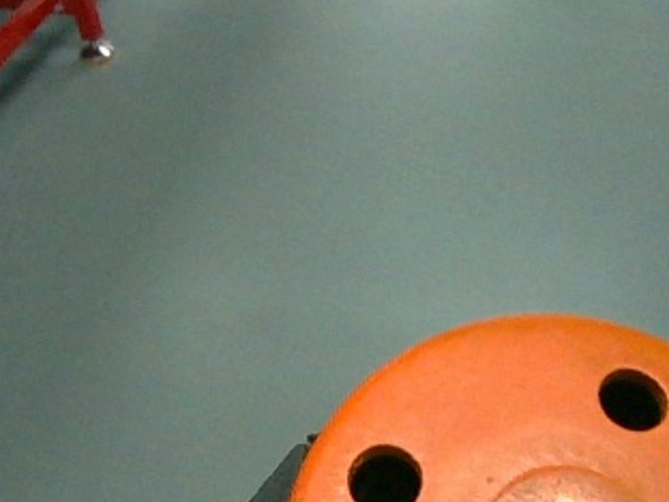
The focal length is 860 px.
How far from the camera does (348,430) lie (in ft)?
0.235

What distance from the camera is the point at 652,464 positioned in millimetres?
66

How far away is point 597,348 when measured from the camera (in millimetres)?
71

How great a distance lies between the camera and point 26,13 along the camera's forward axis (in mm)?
1915

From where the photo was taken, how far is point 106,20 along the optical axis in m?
2.199

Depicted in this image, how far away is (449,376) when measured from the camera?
7.2 cm

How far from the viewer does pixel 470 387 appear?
0.232 ft

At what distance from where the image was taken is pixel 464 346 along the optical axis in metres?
0.073
